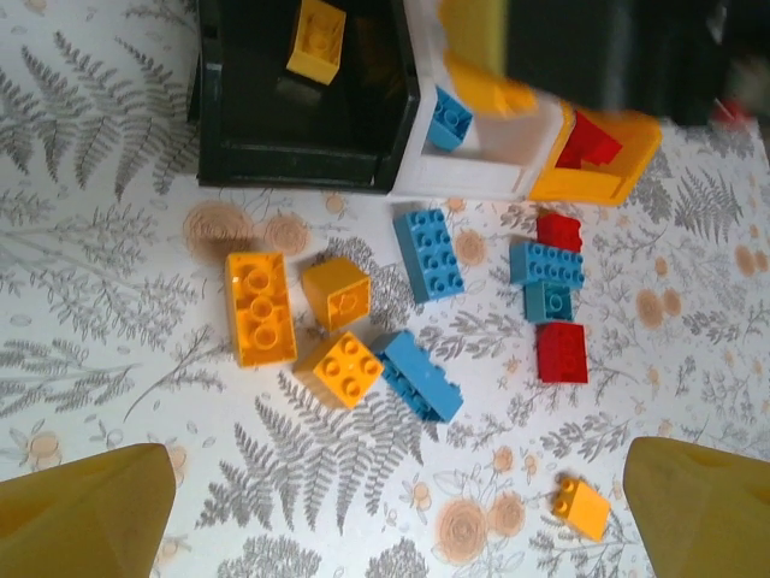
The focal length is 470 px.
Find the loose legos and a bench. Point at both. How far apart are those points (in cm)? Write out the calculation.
Loose legos: at (430, 253), depth ≈ 32.9 cm
Bench: at (110, 241), depth ≈ 25.3 cm
Offset in the image plane ≈ 18.1 cm
Depth offset = 32.9 - 25.3 = 7.6 cm
Straight-line distance = √(offset in the image plane² + depth offset²) = √(18.1² + 7.6²) = 19.6 cm
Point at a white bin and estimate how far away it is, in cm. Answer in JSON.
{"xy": [481, 181], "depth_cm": 34.0}
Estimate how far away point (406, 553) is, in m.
0.30
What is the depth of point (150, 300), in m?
0.26
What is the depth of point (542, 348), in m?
0.37
